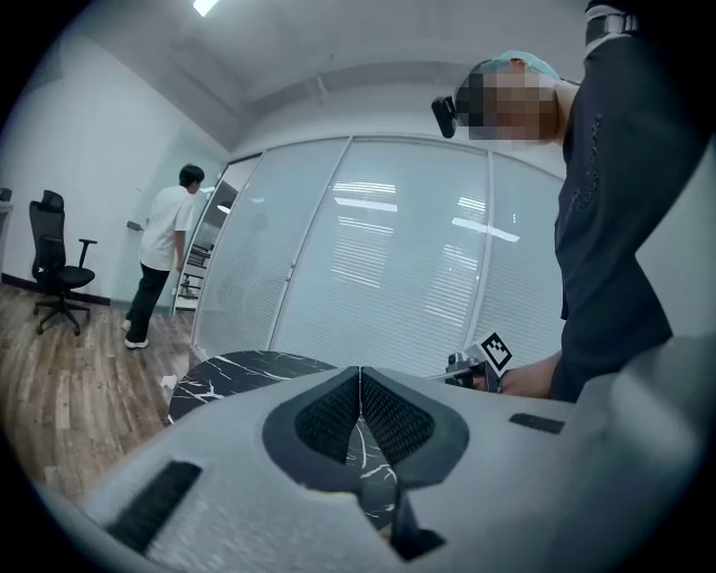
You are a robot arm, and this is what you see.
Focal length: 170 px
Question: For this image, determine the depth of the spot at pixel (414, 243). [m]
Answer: Around 0.903 metres

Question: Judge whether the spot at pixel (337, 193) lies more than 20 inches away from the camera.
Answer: Yes

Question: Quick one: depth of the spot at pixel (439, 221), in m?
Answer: Around 0.886 metres

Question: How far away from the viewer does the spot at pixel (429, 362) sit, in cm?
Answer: Around 77.8 centimetres

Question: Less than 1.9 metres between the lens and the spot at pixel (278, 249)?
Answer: Yes

